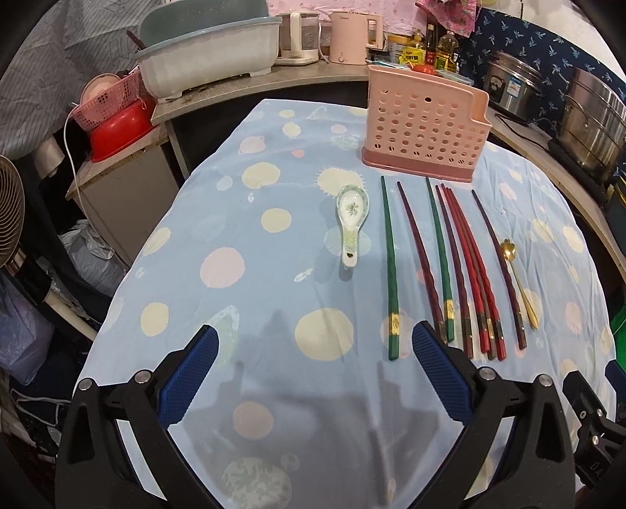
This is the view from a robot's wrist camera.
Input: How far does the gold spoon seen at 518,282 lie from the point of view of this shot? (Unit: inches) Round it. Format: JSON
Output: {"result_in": 8}
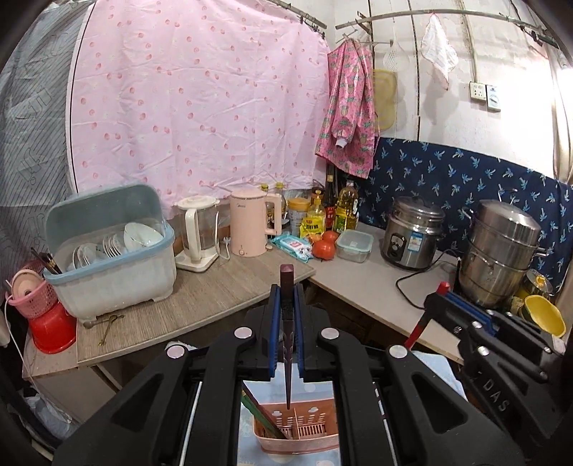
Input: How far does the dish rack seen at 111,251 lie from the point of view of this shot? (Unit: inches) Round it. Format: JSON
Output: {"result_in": 19}
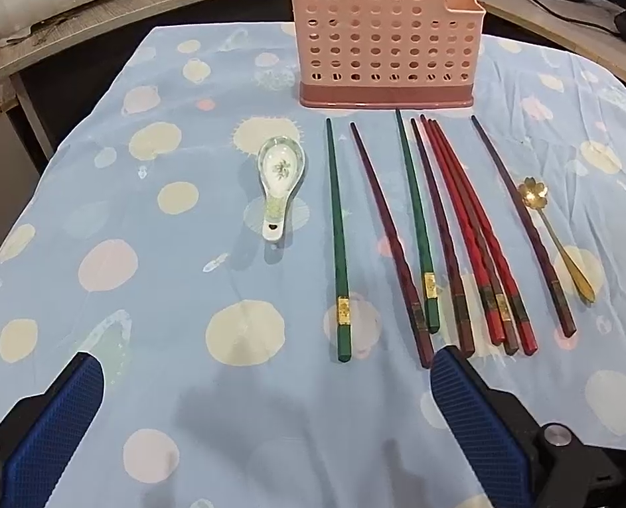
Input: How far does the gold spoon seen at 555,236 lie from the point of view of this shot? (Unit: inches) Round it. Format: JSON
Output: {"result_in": 11}
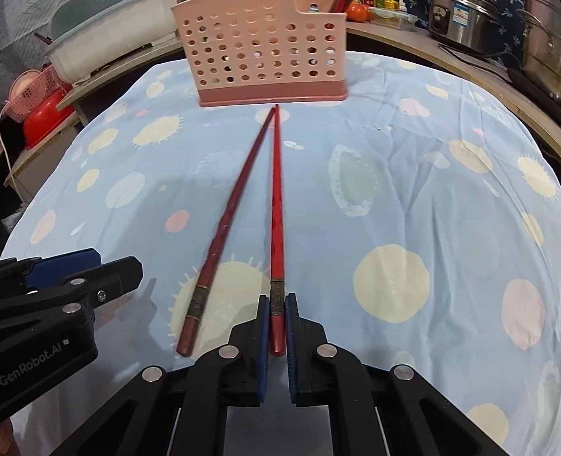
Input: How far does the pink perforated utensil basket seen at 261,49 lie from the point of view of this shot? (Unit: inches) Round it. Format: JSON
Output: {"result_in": 8}
